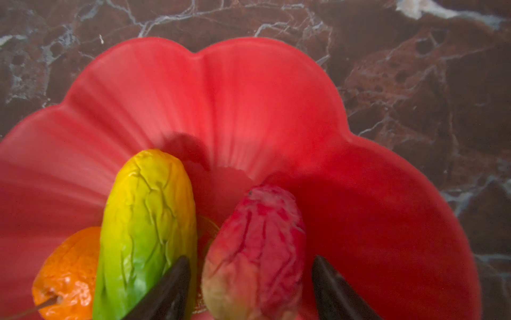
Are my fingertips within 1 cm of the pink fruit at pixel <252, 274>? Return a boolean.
False
